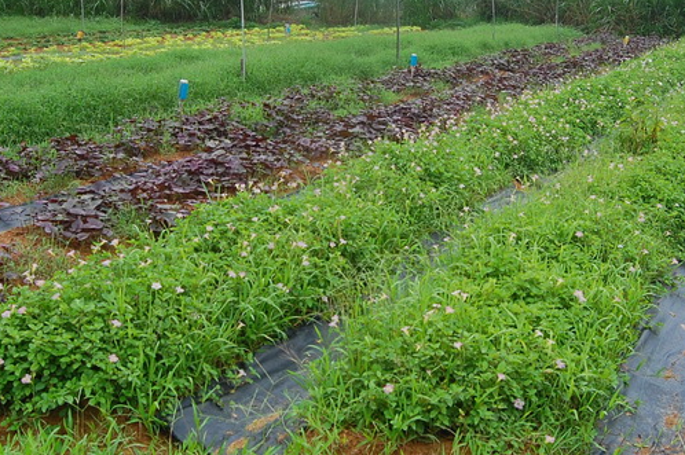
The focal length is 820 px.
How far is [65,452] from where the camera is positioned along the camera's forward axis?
2.85 meters

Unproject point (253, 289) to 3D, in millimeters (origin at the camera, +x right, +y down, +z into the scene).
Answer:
(-403, 277, 3746)

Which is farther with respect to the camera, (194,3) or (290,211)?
(194,3)

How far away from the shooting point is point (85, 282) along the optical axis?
11.5 ft

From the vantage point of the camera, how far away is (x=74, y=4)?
66.7 feet

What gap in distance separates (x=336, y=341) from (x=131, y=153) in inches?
148

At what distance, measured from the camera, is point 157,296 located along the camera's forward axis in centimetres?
353

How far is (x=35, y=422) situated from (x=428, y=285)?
1811 millimetres

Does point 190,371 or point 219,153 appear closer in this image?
point 190,371

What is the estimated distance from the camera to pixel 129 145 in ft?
22.5

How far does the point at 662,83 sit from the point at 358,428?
28.9ft

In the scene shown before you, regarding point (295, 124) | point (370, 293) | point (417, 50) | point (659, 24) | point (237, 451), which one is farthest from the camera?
point (659, 24)

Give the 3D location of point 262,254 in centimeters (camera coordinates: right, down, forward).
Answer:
(-40, 13, 404)

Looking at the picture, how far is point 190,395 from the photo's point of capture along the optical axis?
321cm

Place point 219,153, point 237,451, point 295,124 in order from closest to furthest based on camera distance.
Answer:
point 237,451 → point 219,153 → point 295,124

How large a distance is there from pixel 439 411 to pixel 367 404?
0.87ft

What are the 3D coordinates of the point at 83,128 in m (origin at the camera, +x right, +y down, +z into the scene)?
(-2.47, -0.95, 7.74)

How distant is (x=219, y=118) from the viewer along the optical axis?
7707 millimetres

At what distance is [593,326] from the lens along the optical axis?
354 cm

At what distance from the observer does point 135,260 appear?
378cm

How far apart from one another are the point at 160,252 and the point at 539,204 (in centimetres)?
232

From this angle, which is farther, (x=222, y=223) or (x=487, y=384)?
(x=222, y=223)

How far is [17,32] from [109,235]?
523 inches
